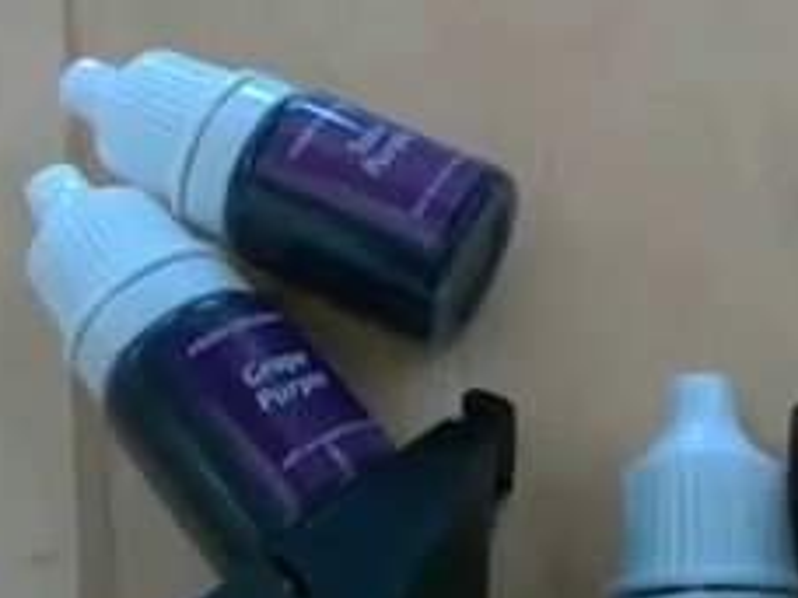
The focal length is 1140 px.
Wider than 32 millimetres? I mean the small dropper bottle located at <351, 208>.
no

